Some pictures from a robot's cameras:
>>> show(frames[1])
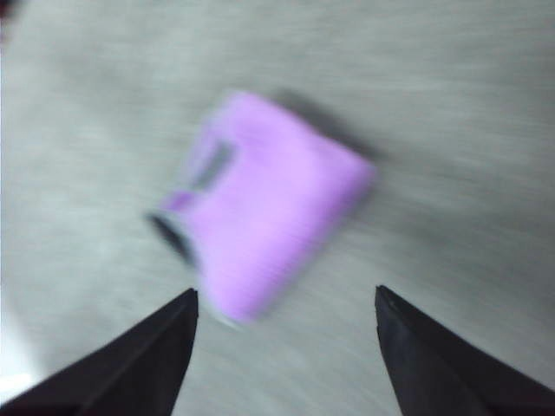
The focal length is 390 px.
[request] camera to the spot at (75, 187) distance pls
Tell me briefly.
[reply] About 41.3 cm.
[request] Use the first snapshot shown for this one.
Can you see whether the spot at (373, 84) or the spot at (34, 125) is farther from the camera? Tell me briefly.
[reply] Probably the spot at (34, 125).
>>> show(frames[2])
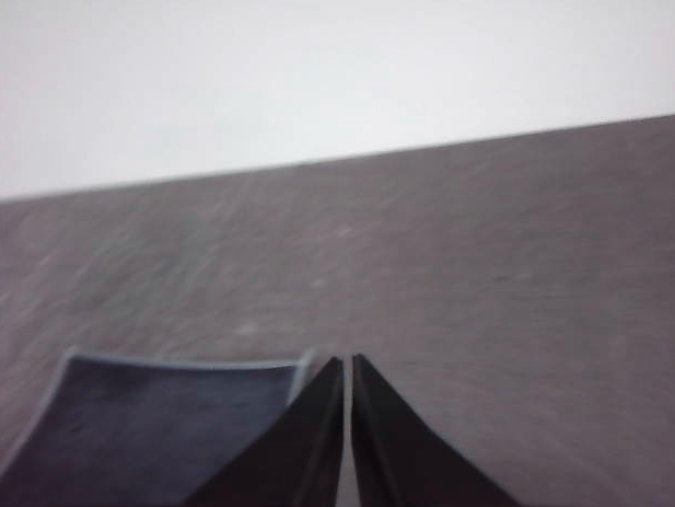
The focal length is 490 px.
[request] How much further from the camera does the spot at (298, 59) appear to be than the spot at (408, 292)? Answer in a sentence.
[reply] My estimate is 17.7 cm.
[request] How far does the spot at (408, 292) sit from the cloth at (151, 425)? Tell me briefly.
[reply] 26.1 cm or so.
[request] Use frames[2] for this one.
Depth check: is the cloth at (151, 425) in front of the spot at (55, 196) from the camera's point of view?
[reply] Yes.
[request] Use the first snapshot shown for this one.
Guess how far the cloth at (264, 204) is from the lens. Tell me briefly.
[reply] About 24.0 cm.
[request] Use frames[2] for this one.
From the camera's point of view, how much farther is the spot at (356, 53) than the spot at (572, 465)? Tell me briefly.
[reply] Roughly 31.9 cm.
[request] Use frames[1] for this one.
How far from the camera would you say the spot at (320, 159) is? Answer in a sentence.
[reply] Its depth is about 20.9 cm.
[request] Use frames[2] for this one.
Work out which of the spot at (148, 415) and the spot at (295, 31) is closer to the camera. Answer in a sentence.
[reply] The closer one is the spot at (148, 415).
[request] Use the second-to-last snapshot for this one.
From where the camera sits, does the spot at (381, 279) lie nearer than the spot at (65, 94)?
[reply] Yes.
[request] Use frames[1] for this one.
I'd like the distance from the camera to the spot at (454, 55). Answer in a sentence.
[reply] The depth is 22.6 cm.
